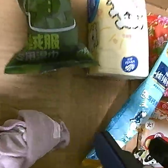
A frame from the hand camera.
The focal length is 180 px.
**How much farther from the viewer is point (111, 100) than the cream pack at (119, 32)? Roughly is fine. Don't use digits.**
four centimetres

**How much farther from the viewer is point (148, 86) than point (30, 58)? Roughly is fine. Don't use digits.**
four centimetres

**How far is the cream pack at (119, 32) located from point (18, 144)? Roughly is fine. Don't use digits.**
fourteen centimetres

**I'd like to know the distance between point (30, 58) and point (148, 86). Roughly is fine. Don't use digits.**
twelve centimetres

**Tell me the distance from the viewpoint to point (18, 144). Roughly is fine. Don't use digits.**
twelve centimetres

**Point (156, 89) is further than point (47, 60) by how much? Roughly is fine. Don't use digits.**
four centimetres

